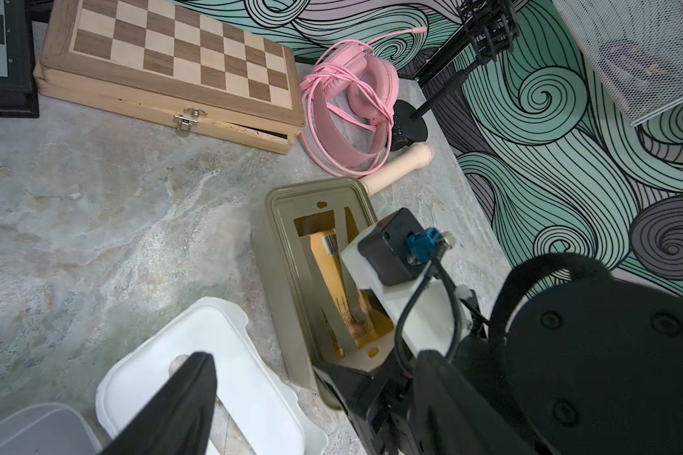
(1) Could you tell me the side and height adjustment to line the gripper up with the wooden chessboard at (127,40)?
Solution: In the wrist camera view, aligning the jaws with the wooden chessboard takes a move of 0.208m to the left and 0.085m up.
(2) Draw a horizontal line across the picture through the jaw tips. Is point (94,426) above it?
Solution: No.
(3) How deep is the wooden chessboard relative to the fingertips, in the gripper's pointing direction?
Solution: Only counting the approach direction, the wooden chessboard is forward of the fingertip plane by 0.308m.
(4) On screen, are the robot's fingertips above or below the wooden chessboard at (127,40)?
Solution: The robot's fingertips appear below the wooden chessboard at (127,40) in the frame.
